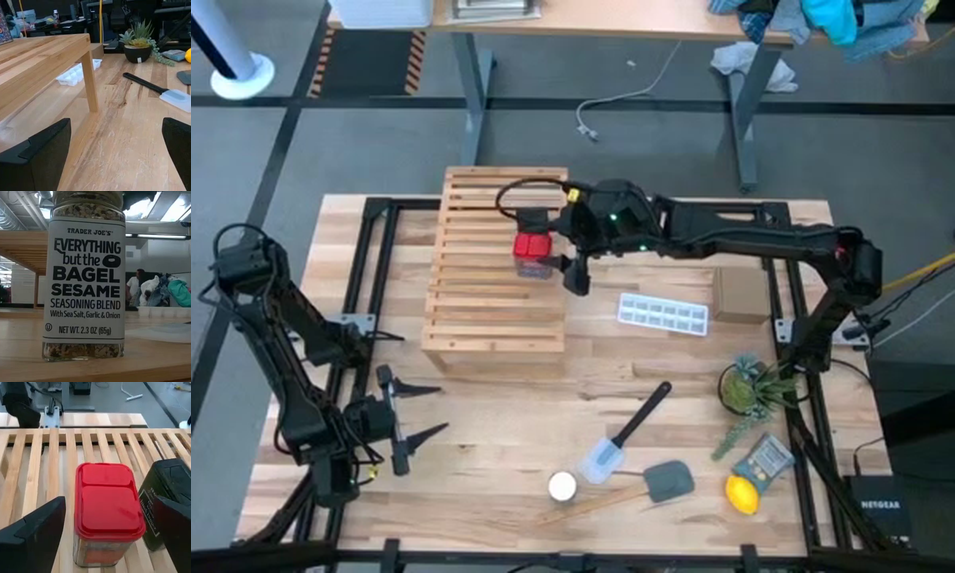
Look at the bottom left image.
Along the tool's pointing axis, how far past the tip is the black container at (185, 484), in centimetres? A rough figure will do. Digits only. 3
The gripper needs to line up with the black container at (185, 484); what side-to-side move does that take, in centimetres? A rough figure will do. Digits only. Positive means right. 6
